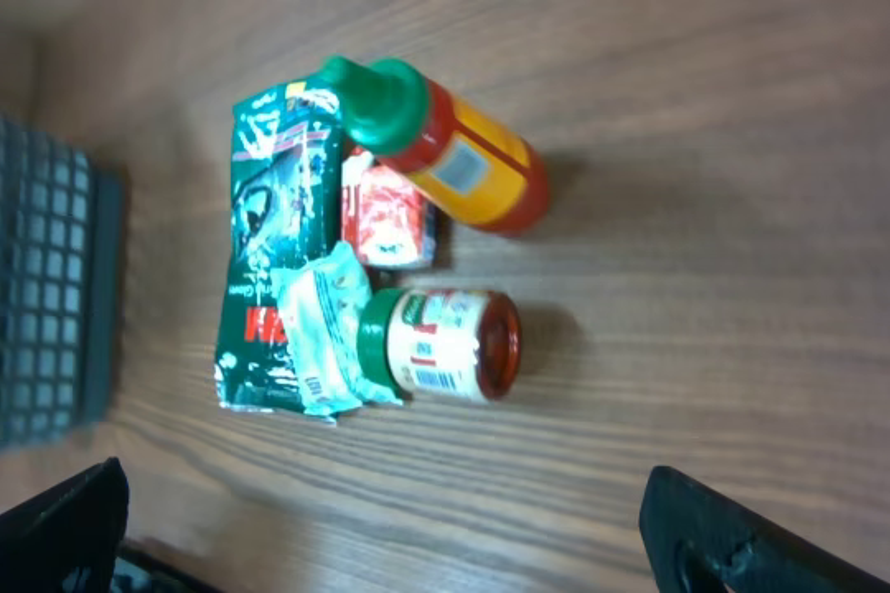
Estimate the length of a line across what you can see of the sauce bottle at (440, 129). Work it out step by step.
Physical size ~ 4.4 cm
Opposite edges: (408, 176), (461, 100)
Size in the image = sqrt((461 - 408)**2 + (176 - 100)**2) = 93 px
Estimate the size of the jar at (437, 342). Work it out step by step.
Physical size ~ 9.8 cm
Opposite edges: (358, 338), (519, 348)
Size in the image = sqrt((519 - 358)**2 + (348 - 338)**2) = 161 px
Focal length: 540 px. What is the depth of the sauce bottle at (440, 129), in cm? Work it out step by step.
Depth = focal length * physical size / size in the image = 540 * 4.4 / 93 = 25.5 cm
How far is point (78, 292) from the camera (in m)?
0.603
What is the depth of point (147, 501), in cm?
55.7
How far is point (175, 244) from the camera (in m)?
0.583
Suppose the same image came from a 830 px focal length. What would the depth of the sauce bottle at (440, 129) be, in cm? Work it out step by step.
Depth = focal length * physical size / size in the image = 830 * 4.4 / 93 = 39.3 cm
